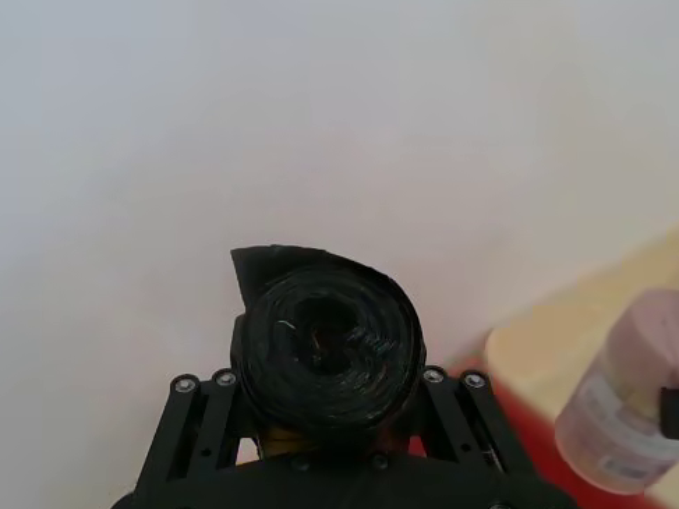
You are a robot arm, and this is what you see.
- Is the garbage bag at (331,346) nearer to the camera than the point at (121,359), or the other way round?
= garbage bag at (331,346)
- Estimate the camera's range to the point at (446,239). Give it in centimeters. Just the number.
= 41.9
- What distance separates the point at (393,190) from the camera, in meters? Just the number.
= 0.373
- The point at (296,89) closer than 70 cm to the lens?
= Yep.
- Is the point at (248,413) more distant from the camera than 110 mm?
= Yep.
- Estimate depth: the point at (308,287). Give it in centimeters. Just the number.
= 14.8
